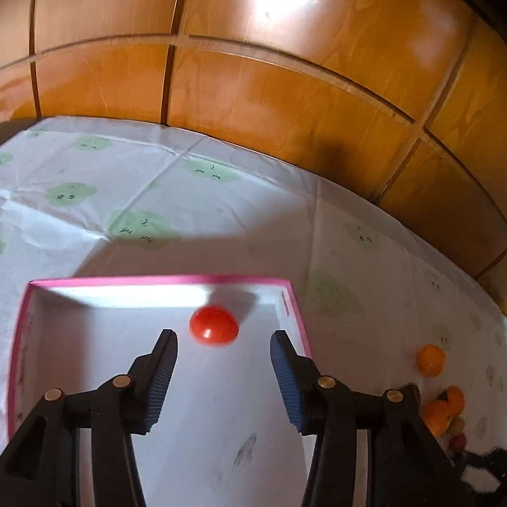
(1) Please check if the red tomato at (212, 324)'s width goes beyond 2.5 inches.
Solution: no
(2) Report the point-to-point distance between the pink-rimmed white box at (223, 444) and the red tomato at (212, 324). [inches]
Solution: 3.0 inches
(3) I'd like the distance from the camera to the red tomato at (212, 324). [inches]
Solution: 5.5 inches
